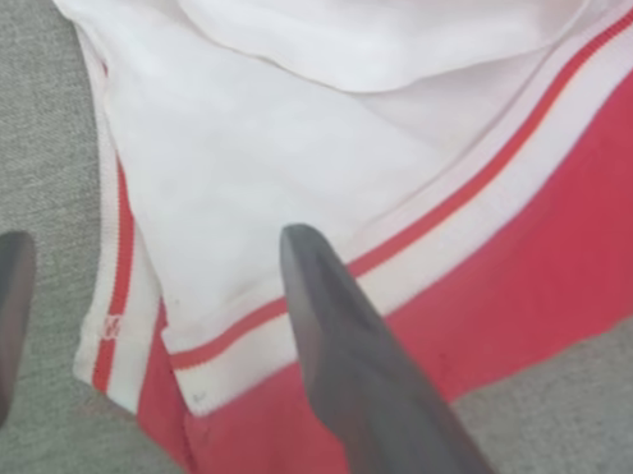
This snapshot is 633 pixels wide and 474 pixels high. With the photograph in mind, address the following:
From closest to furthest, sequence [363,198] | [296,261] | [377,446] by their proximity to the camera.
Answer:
[377,446], [296,261], [363,198]

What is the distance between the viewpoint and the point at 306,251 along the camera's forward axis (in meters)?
0.097

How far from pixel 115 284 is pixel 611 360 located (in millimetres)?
124

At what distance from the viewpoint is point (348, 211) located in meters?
0.161

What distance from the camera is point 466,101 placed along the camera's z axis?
0.176 meters

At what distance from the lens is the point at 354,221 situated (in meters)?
0.161

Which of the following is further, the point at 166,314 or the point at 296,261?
the point at 166,314

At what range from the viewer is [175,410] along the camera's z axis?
0.458 feet

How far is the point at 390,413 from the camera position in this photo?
0.243ft

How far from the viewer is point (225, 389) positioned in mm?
140

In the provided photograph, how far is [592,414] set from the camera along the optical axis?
169mm

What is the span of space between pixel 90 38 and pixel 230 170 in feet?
0.175

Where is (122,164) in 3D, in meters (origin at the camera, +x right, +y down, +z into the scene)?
(-0.048, -0.018, 0.151)

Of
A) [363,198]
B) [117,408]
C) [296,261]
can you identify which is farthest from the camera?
[363,198]

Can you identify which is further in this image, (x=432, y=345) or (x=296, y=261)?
(x=432, y=345)

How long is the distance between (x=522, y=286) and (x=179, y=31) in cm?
10.8

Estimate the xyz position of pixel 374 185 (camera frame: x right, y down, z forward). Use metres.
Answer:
(0.014, -0.013, 0.165)

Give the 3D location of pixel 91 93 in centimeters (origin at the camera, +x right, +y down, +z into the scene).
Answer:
(-5.9, -3.8, 15.8)

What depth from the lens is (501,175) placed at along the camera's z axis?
172 millimetres

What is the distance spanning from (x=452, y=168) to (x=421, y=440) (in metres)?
0.109

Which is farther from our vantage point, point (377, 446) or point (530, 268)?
point (530, 268)

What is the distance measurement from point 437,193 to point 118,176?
3.17 inches
